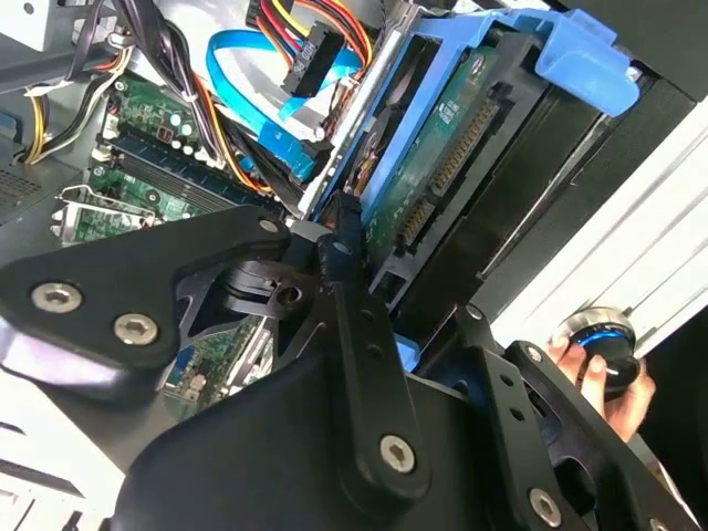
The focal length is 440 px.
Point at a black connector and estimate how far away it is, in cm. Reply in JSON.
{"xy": [303, 82], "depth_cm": 14.3}
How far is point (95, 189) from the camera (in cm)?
34.2
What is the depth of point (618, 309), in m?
0.418
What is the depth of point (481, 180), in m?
0.113
